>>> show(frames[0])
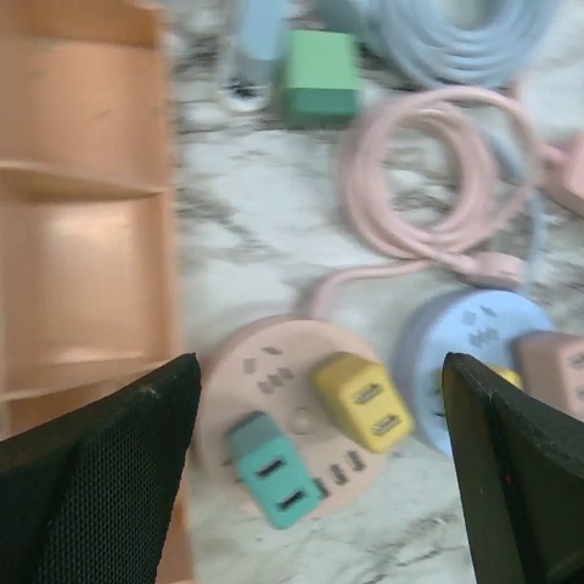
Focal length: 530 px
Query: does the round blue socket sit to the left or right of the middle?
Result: right
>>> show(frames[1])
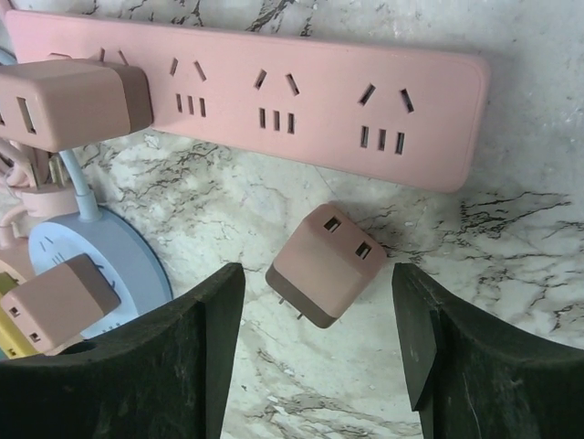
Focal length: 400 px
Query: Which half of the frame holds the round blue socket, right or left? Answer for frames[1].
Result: left
